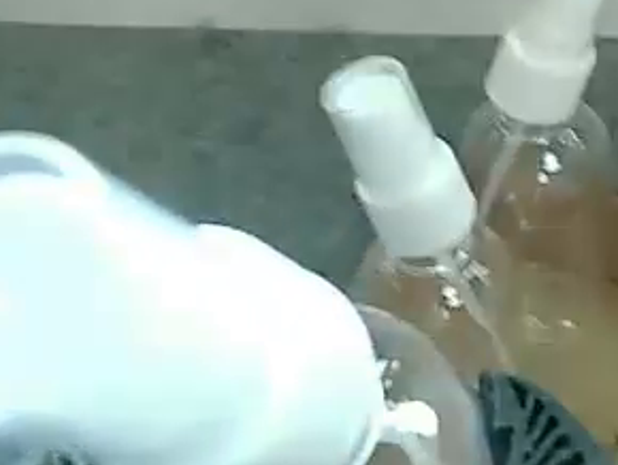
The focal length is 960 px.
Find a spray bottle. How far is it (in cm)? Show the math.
Pixel: (533, 150)
Endpoints: (463, 144), (608, 147)
Span in the image = √((608 − 463)² + (147 − 144)²) = 145 px
Actual span ≈ 3.8 cm
Distance from the camera = focal length × actual span / span in the image = 960 × 3.8 / 145 = 25.2 cm
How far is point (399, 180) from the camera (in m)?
0.197
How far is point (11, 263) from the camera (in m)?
0.065
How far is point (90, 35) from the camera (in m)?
0.462
